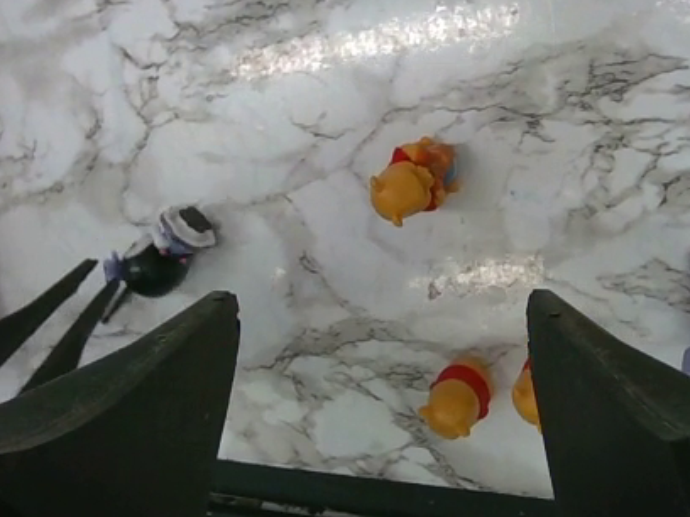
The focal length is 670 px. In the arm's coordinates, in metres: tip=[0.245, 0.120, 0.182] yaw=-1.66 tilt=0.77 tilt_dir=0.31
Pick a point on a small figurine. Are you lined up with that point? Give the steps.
Small figurine: pixel (420, 178)
Spot straight below the gripper: (523, 197)
Gap right in the image ≈ -0.035 m
Gap up in the image ≈ 0.013 m
Image right, in the arm's axes = (cos(yaw), sin(yaw)) = (cos(-1.66), sin(-1.66)) = (-0.089, -0.996)
Image up, in the arm's axes = (-sin(yaw), cos(yaw)) = (0.996, -0.089)
Move = gap right × image right + gap up × image up = -0.035 × (-0.089, -0.996) + 0.013 × (0.996, -0.089) = (0.016, 0.034) m
New position = tip + move = (0.245, 0.120) + (0.016, 0.034) = (0.261, 0.154) m
Length of the move = √(0.016² + 0.034²) = 0.038 m
Lined up (within 0.02 m)? 0.038 ≥ 0.02, so no
